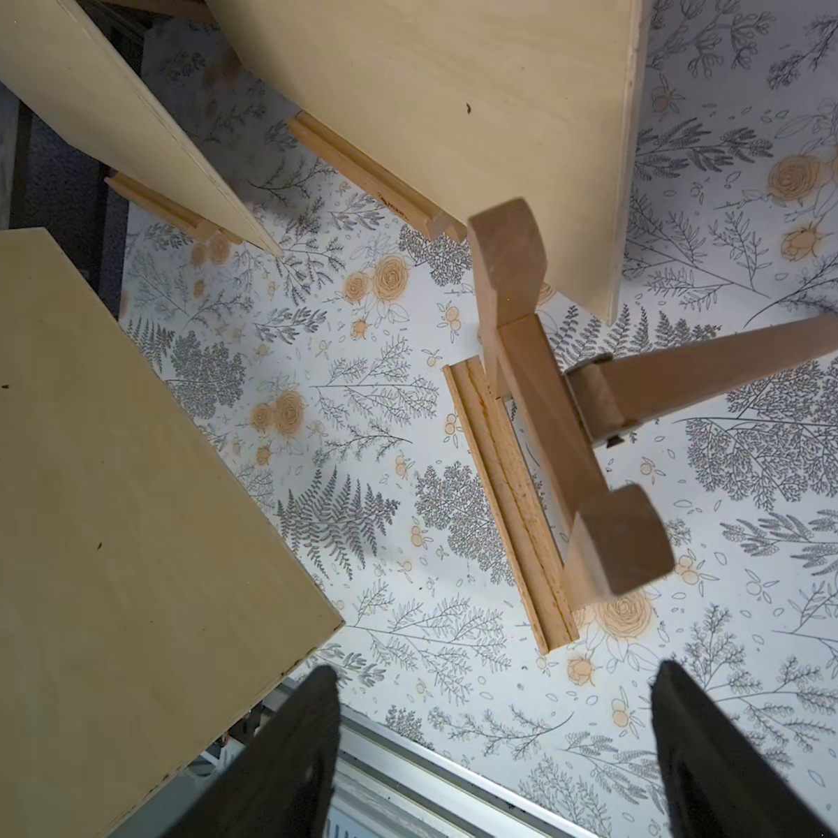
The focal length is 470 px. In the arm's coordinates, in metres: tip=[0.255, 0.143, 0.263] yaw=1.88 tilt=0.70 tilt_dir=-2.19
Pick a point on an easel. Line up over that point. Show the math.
Easel: at (584, 406)
Spot straight below the gripper: (657, 531)
Error right in the image ~ 0.006 m (as if seen from straight overhead; perspective puts the point's pixel left of the landing spot)
Error up in the image ~ 0.059 m
Image right, in the arm's axes = (cos(yaw), sin(yaw)) = (cos(1.88), sin(1.88)) = (-0.304, 0.953)
Image up, in the arm's axes = (-sin(yaw), cos(yaw)) = (-0.953, -0.304)
Move = error right * image right + error up * image up = 0.006 * (-0.304, 0.953) + 0.059 * (-0.953, -0.304) = (-0.058, -0.012) m
Goal = tip + move = (0.255, 0.143) + (-0.058, -0.012) = (0.197, 0.131) m
Length of the move = sqrt((-0.058)**2 + (-0.012)**2) = 0.059 m
Lined up before moving (within 0.02 m)? 0.059 >= 0.02, so no
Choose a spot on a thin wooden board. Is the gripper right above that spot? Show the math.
Thin wooden board: at (67, 600)
Spot straight below the gripper: (657, 531)
Error right in the image ~ -0.312 m
Error up in the image ~ -0.038 m
Image right, in the arm's axes = (cos(yaw), sin(yaw)) = (cos(1.88), sin(1.88)) = (-0.304, 0.953)
Image up, in the arm's axes = (-sin(yaw), cos(yaw)) = (-0.953, -0.304)
Move = error right * image right + error up * image up = -0.312 * (-0.304, 0.953) + (-0.038) * (-0.953, -0.304) = (0.131, -0.286) m
Goal = tip + move = (0.255, 0.143) + (0.131, -0.286) = (0.386, -0.143) m
Length of the move = sqrt(0.131**2 + (-0.286)**2) = 0.315 m
Lined up (within 0.02 m)? 0.315 >= 0.02, so no
